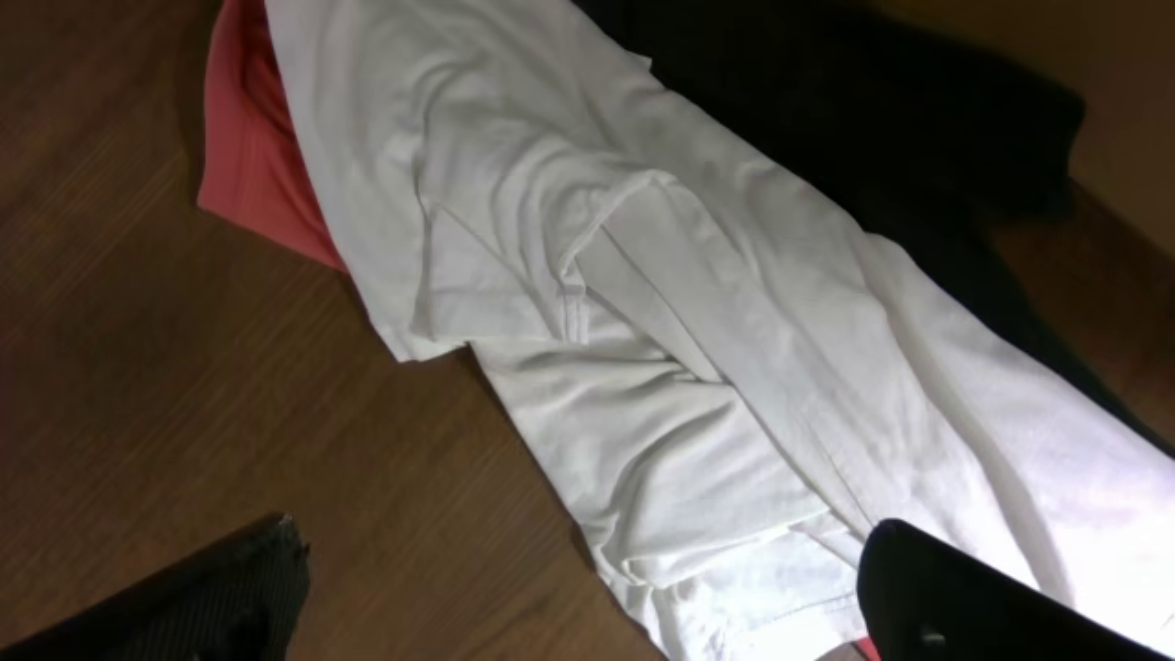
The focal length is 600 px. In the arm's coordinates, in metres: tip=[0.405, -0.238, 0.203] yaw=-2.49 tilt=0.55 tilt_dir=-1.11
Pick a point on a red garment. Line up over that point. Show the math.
Red garment: pixel (254, 190)
Where the gripper would land: (535, 444)
Offset right in the image ≈ -0.140 m
Offset up in the image ≈ 0.122 m
Image right, in the arm's axes = (cos(yaw), sin(yaw)) = (cos(-2.49), sin(-2.49)) = (-0.795, -0.606)
Image up, in the arm's axes = (-sin(yaw), cos(yaw)) = (0.606, -0.795)
Move = offset right · image right + offset up · image up = -0.140 · (-0.795, -0.606) + 0.122 · (0.606, -0.795) = (0.185, -0.012) m
Goal = tip + move = (0.405, -0.238) + (0.185, -0.012) = (0.590, -0.250) m
Length of the move = √(0.185² + (-0.012)²) = 0.185 m
Lined up to begin with (within 0.02 m)? 0.185 ≥ 0.02, so no
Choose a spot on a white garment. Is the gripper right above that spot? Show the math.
White garment: pixel (764, 397)
Where the gripper would land: (535, 444)
Offset right in the image ≈ 0.105 m
Offset up in the image ≈ 0.024 m
Image right, in the arm's axes = (cos(yaw), sin(yaw)) = (cos(-2.49), sin(-2.49)) = (-0.795, -0.606)
Image up, in the arm's axes = (-sin(yaw), cos(yaw)) = (0.606, -0.795)
Move = offset right · image right + offset up · image up = 0.105 · (-0.795, -0.606) + 0.024 · (0.606, -0.795) = (-0.069, -0.083) m
Goal = tip + move = (0.405, -0.238) + (-0.069, -0.083) = (0.336, -0.321) m
Length of the move = √((-0.069)² + (-0.083)²) = 0.108 m
Lined up (within 0.02 m)? 0.108 ≥ 0.02, so no
